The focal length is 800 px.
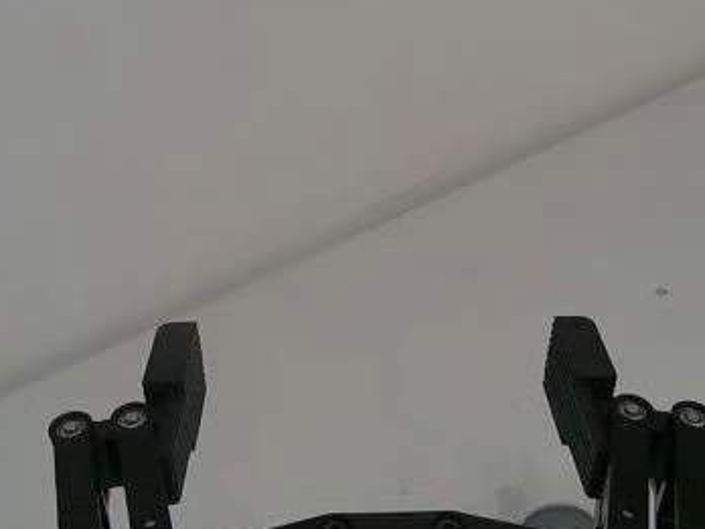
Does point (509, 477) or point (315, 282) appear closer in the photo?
point (509, 477)

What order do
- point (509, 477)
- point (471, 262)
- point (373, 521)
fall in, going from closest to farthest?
point (373, 521), point (509, 477), point (471, 262)

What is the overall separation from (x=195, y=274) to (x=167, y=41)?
0.141 m

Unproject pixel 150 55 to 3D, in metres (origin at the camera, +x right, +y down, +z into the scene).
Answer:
(-0.104, -0.108, 0.410)

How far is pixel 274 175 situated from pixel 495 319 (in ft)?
0.509

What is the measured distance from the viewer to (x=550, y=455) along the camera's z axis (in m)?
0.341

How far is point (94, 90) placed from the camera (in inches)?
15.95

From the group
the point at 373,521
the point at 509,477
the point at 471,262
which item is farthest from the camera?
the point at 471,262

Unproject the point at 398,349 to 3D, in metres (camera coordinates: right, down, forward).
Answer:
(0.024, 0.044, 0.417)

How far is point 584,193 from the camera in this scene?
19.61 inches

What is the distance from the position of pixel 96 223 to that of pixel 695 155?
36.8 centimetres

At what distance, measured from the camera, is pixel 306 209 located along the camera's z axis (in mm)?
494

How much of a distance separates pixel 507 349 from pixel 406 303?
7.0 centimetres

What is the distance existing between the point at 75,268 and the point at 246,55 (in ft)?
0.497

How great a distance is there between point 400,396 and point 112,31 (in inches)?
9.07

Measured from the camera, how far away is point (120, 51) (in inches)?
15.84

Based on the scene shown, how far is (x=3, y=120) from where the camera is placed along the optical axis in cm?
39.2

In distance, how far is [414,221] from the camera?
0.511 metres

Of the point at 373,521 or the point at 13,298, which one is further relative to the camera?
the point at 13,298

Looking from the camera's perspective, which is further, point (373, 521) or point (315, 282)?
point (315, 282)

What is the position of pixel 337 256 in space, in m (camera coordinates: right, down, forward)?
(-0.009, -0.005, 0.498)

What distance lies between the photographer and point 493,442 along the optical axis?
35.2 cm

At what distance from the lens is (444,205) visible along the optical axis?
0.519 m
